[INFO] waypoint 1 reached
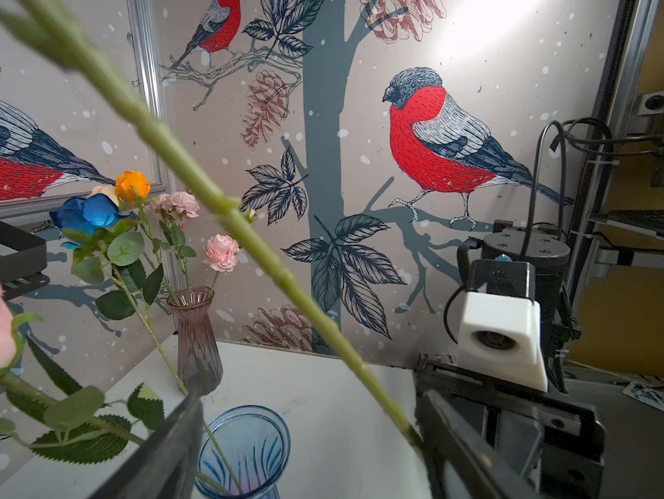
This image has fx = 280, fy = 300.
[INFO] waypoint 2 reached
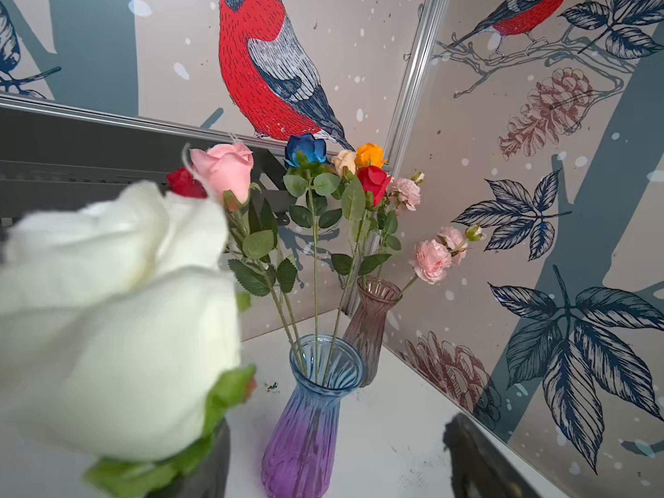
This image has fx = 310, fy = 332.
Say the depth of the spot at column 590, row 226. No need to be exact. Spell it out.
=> Fifty-five centimetres.
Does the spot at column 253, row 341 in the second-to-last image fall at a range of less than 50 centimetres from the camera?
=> Nope.
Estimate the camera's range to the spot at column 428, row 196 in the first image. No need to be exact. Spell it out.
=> Sixty-seven centimetres.
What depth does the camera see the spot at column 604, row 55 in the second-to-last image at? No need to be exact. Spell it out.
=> Fifty-seven centimetres.
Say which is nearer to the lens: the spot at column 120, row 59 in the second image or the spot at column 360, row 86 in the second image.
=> The spot at column 120, row 59 in the second image.
